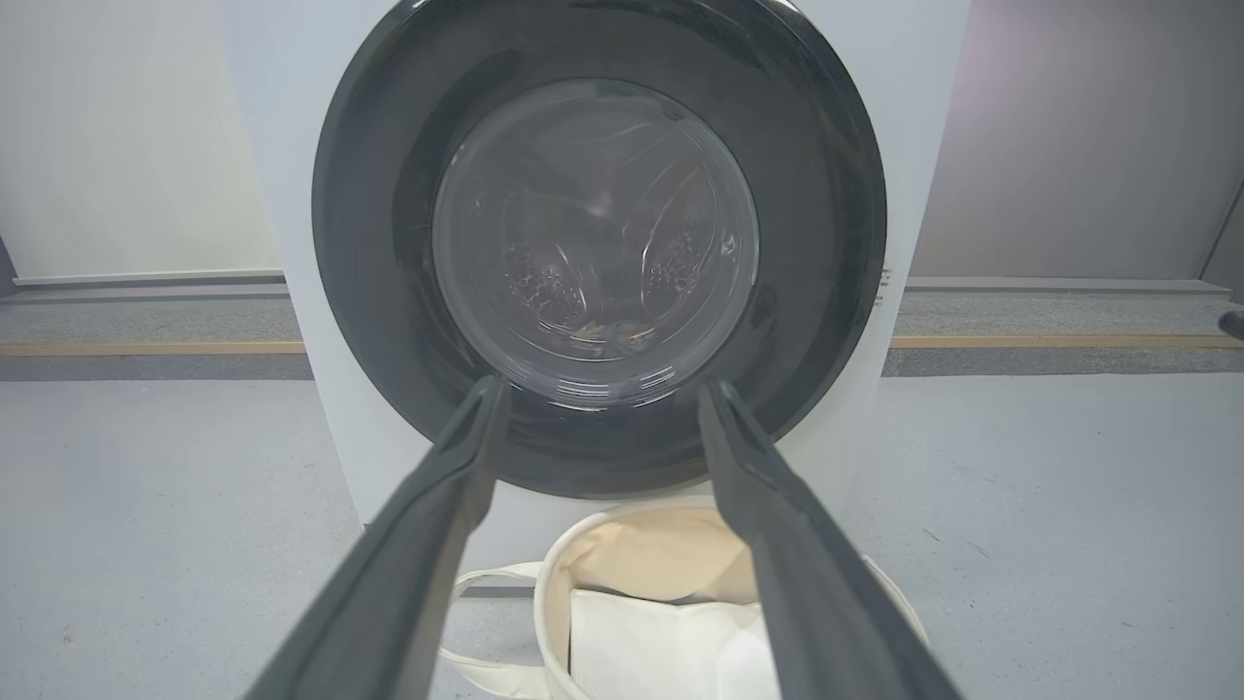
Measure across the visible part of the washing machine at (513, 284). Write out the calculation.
Physical size ≈ 59.1 cm
Opposite edges: (289, 284), (903, 284)
Size in the image = 903 − 289 = 614 px
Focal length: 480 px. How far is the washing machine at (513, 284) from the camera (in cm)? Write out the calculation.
Distance = focal length × physical size / size in the image = 480 × 59.1 / 614 = 46.2 cm
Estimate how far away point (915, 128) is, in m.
0.40
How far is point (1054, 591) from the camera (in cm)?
66.0
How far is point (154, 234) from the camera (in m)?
1.42
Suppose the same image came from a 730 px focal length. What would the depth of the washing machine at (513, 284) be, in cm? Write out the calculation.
Distance = focal length × physical size / size in the image = 730 × 59.1 / 614 = 70.3 cm
